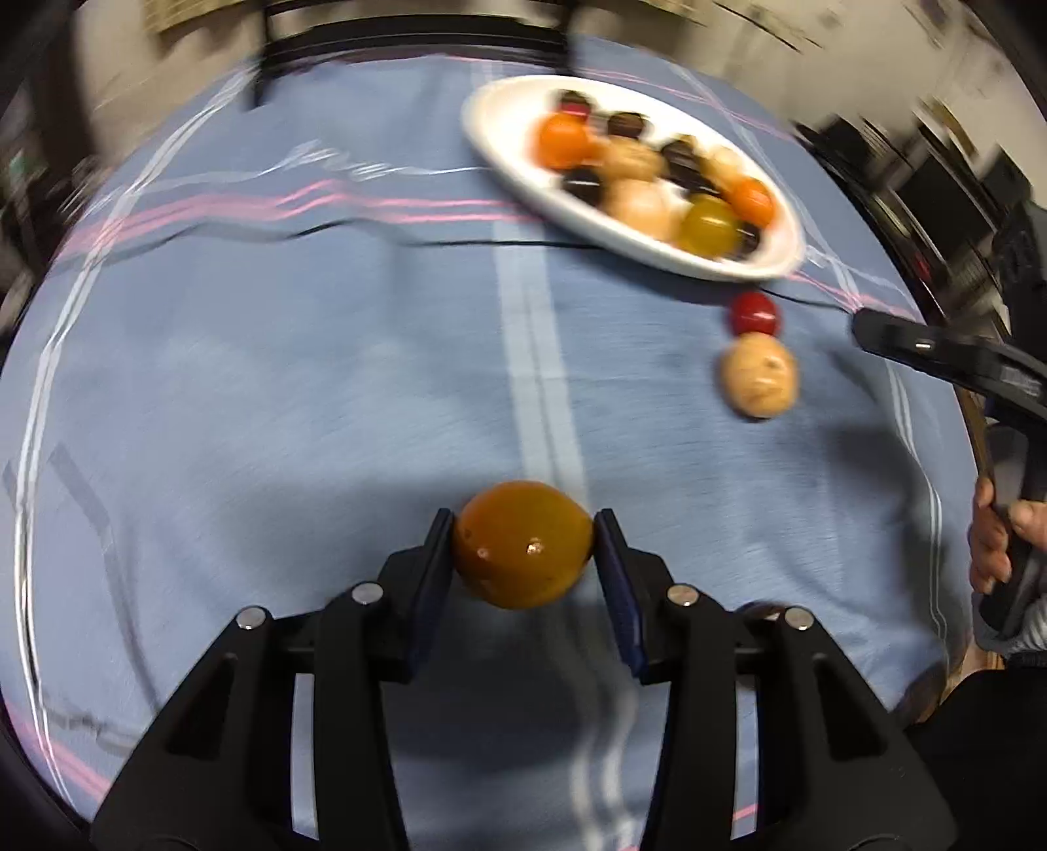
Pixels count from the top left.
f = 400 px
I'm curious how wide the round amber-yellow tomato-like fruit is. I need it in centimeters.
3.8 cm
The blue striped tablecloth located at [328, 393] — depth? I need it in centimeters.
14.8 cm
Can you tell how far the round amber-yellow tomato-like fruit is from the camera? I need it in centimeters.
9.9 cm
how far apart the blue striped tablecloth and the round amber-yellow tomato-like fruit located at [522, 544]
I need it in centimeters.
10.1 cm
